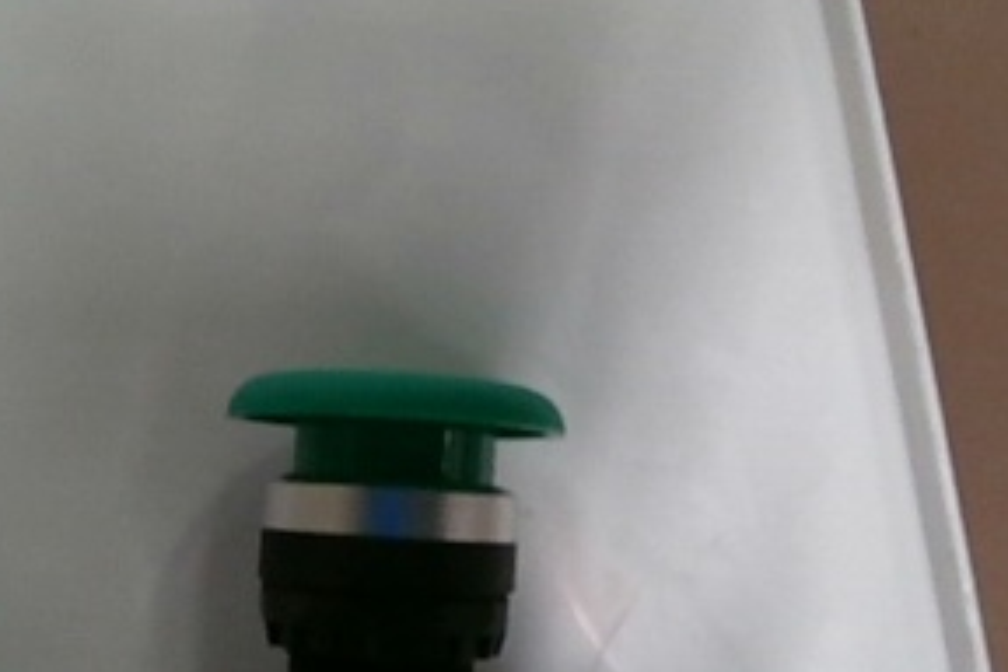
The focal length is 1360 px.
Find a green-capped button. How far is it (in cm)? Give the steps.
Location: (372, 421)
Opposite edges: (260, 421), (536, 437)
Size in pixels = √((536 − 260)² + (437 − 421)²) = 276 px
Real size ≈ 3.2 cm
Distance = focal length × real size / size in pixels = 1360 × 3.2 / 276 = 15.8 cm
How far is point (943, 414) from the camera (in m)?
0.193
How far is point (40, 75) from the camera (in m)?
0.179
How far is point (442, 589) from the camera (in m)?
0.151
